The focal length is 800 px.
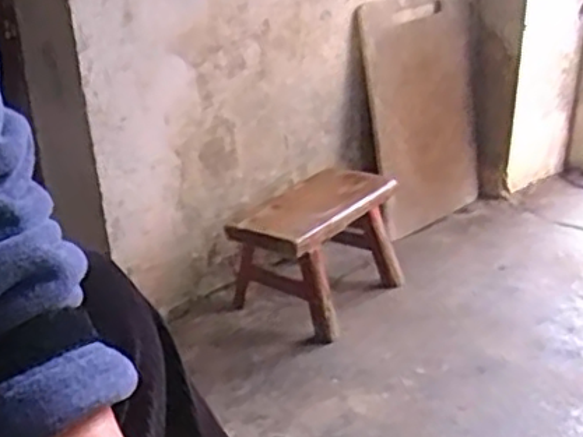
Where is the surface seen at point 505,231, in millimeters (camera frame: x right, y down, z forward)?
(403, 27, 1535)

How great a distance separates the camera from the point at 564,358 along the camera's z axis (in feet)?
3.743

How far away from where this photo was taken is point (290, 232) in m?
1.127

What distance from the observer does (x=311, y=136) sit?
1.373 meters

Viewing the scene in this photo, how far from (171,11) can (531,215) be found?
819 mm

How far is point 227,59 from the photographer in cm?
119.8

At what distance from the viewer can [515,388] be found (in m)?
1.080

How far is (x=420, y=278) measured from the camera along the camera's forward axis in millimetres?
1345

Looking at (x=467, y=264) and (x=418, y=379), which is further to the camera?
(x=467, y=264)

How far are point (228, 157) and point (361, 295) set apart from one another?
305 millimetres

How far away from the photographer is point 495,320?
1.208m

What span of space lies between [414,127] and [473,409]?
1.959 ft

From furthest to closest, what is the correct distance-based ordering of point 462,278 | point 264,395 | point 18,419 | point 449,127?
1. point 449,127
2. point 462,278
3. point 264,395
4. point 18,419

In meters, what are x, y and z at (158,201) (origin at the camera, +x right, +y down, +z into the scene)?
(-0.193, -0.023, 1.171)

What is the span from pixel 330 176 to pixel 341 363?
31.9 cm

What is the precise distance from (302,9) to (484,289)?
0.532 metres

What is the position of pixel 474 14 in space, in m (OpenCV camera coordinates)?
(0.333, -0.366, 1.529)

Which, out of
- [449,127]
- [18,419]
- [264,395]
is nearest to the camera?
[18,419]

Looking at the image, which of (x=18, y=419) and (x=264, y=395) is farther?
(x=264, y=395)

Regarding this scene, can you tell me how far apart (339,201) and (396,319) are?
198mm

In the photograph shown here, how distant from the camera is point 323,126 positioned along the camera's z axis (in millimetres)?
1388

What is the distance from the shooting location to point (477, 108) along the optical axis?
5.197 feet

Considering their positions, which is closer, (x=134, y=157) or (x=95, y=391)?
(x=95, y=391)
